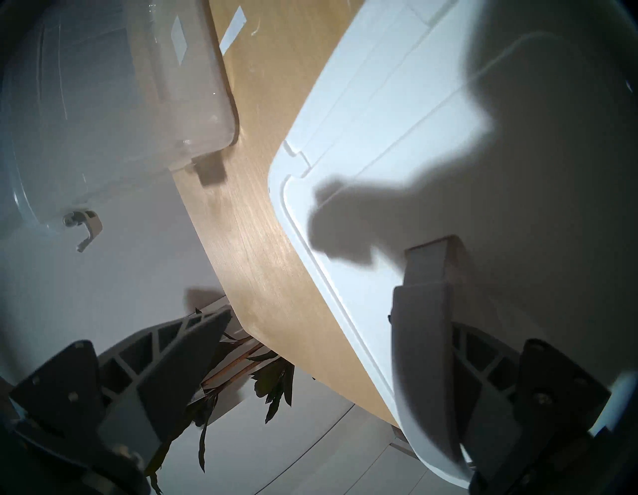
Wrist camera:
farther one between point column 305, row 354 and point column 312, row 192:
point column 305, row 354
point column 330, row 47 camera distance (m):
0.107
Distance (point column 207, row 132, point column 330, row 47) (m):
0.120
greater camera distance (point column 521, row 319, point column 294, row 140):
point column 294, row 140
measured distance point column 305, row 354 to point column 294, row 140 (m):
0.251
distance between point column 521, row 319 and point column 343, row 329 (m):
0.129
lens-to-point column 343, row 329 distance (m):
0.195
